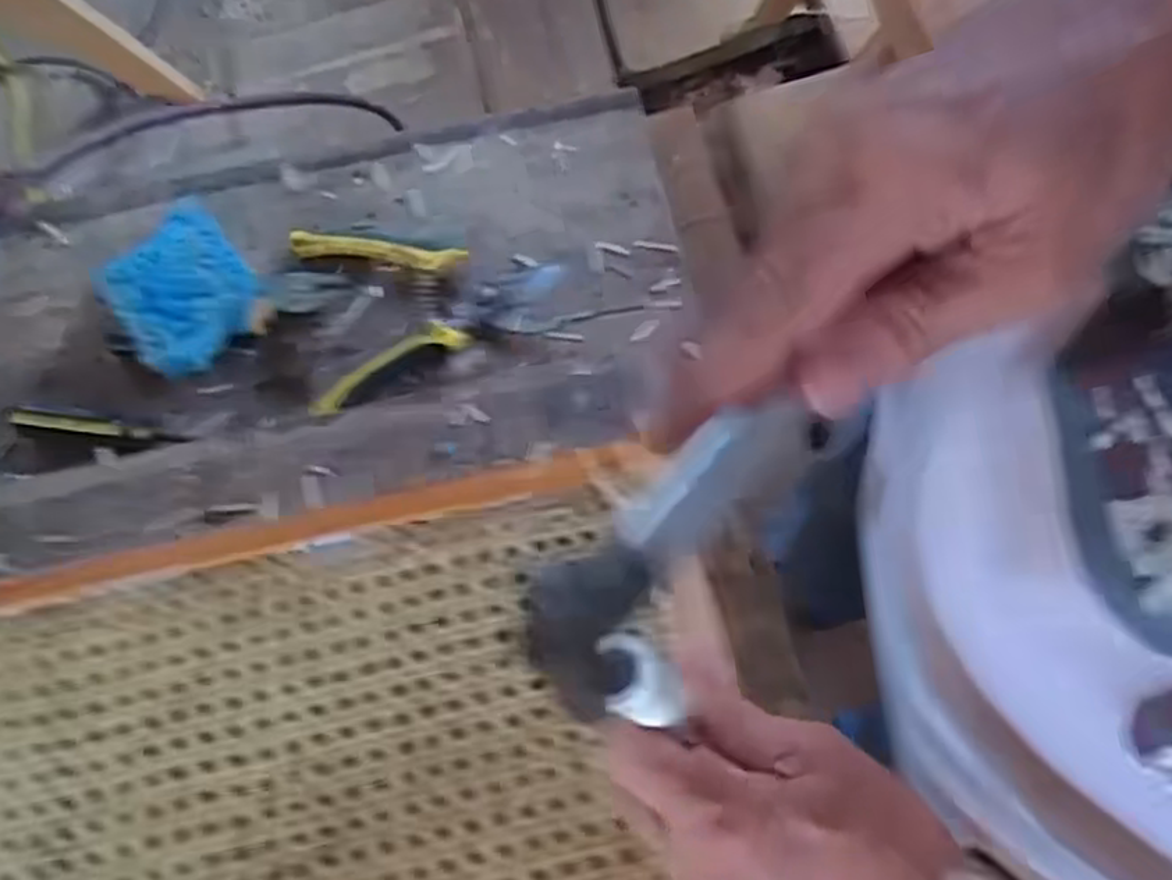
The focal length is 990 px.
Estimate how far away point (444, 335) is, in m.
0.650
